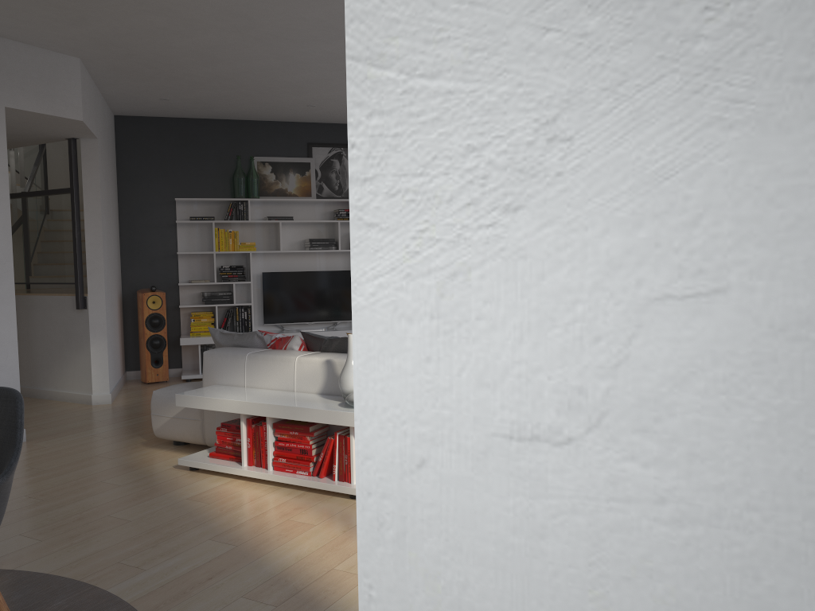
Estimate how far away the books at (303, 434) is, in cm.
423.2
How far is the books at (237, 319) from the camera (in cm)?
826.0
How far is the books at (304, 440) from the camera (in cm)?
423.4
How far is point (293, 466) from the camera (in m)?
4.213
